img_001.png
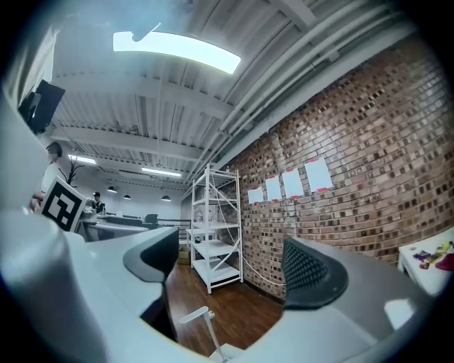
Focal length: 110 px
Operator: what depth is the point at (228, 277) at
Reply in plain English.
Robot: The point at (228, 277) lies at roughly 131 cm from the camera.
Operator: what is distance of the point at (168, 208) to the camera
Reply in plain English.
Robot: The point at (168, 208) sits 500 cm from the camera.
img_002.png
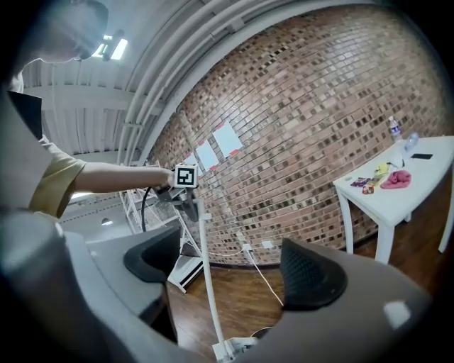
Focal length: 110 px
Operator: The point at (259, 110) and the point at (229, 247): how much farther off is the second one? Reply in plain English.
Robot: The point at (229, 247) is farther from the camera than the point at (259, 110) by 41 cm.
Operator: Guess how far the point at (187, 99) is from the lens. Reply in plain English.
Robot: From the viewpoint of this photo, the point at (187, 99) is 116 cm away.
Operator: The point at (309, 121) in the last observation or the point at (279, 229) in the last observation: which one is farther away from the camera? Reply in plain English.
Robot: For the point at (309, 121) in the last observation versus the point at (279, 229) in the last observation, the deeper object is the point at (279, 229) in the last observation.
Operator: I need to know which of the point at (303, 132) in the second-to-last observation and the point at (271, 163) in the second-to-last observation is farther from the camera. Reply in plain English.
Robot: Between the point at (303, 132) in the second-to-last observation and the point at (271, 163) in the second-to-last observation, the one lying at greater depth is the point at (271, 163) in the second-to-last observation.
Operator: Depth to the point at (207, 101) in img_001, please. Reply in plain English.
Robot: The camera sees the point at (207, 101) in img_001 at a depth of 145 cm.
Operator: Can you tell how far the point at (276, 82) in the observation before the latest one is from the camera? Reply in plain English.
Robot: Along the camera's viewing axis, the point at (276, 82) in the observation before the latest one is 93 cm out.
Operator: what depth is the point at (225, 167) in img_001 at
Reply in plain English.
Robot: From where the picture was taken, the point at (225, 167) in img_001 is about 254 cm away.
